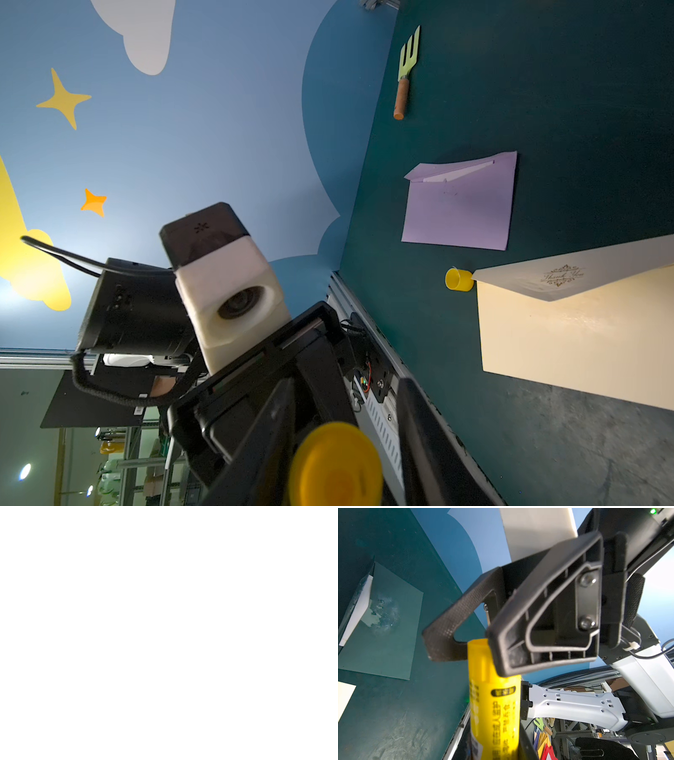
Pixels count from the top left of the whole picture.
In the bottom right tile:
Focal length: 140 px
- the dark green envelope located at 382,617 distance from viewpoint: 0.246 m
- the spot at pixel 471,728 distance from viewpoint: 0.070 m
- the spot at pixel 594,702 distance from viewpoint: 0.329 m
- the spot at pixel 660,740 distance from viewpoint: 0.288 m
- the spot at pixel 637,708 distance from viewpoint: 0.314 m
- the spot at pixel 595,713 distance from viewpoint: 0.314 m
